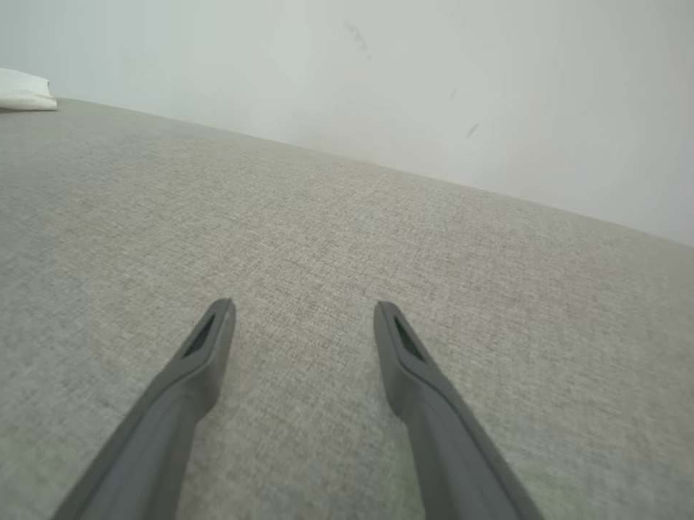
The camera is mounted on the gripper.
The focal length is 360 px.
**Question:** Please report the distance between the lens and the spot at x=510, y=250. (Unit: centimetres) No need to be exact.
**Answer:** 17 cm

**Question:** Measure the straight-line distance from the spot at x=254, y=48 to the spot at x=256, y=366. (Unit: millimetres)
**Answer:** 512 mm

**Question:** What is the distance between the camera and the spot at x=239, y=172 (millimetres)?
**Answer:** 234 mm

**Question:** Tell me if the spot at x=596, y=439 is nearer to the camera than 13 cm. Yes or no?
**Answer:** Yes

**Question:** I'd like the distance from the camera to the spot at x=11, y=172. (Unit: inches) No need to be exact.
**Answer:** 8 in

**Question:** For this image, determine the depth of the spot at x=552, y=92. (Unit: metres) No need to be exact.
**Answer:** 0.40 m

